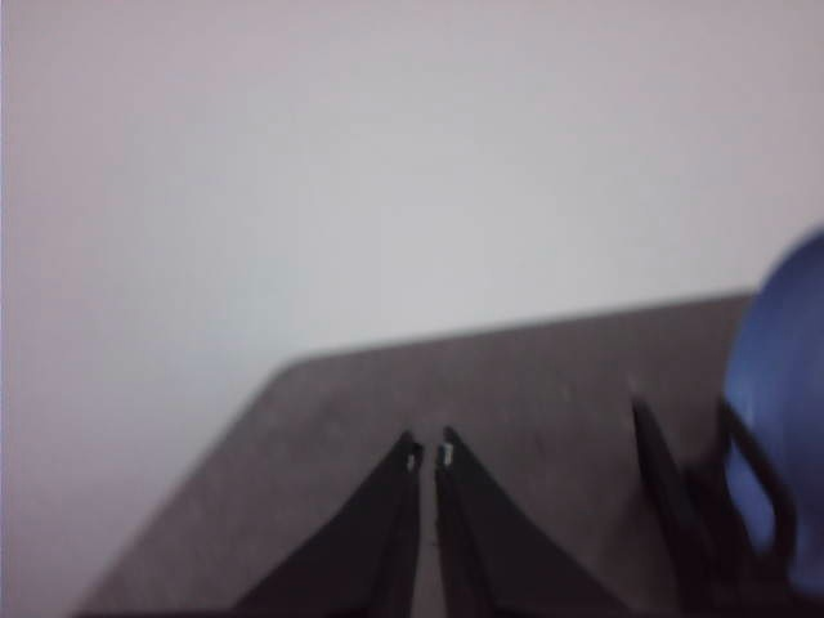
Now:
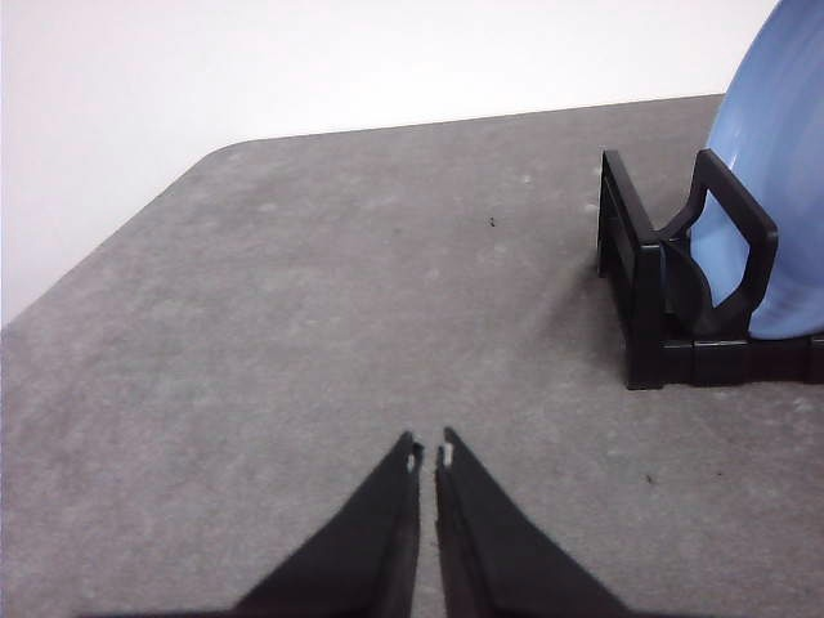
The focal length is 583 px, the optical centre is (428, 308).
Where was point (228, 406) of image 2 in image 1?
out of view
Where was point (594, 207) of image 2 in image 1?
[631, 427]
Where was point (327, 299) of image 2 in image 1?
hidden
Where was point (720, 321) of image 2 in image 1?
[760, 570]
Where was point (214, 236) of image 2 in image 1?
[286, 463]
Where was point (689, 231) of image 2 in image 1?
[721, 459]
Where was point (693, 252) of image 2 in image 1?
[727, 483]
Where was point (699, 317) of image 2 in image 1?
[742, 563]
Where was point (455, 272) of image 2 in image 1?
hidden
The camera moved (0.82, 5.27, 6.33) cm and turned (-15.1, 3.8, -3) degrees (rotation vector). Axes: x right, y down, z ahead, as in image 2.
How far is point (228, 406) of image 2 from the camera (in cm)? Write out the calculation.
Match in image 1: out of view, so can't triangulate
Depth by eye: about 31.8 cm
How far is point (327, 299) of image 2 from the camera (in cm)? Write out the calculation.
Match in image 1: hidden, so can't triangulate
Depth by eye: about 39.6 cm
